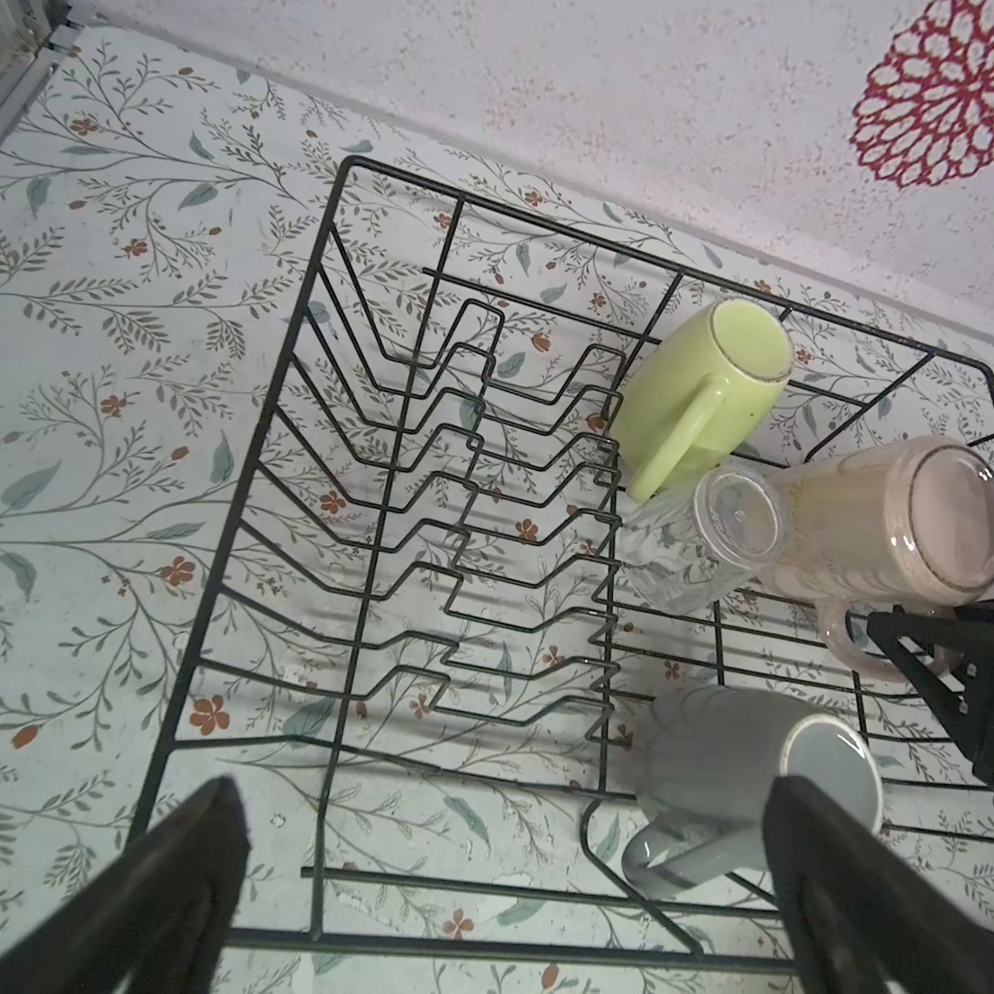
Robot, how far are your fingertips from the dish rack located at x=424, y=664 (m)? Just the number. 0.238
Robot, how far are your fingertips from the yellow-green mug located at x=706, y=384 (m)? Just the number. 0.260
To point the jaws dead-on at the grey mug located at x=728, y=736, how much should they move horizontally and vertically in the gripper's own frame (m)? right by 0.096, then down by 0.123
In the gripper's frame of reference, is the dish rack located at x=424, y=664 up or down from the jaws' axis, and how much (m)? down by 0.141
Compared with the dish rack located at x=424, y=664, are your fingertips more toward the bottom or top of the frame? bottom
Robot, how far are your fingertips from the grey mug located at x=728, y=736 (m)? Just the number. 0.196
